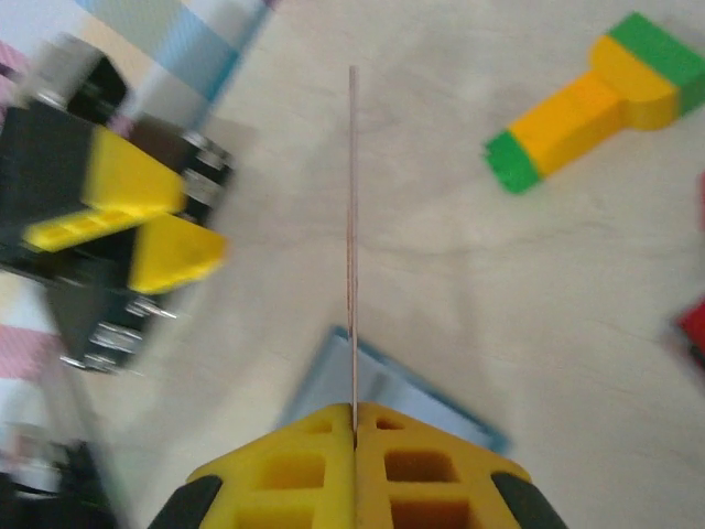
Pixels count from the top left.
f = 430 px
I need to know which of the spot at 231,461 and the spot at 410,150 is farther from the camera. the spot at 410,150
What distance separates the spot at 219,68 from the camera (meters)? about 0.665 metres
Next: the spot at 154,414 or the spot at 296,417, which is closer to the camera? the spot at 296,417
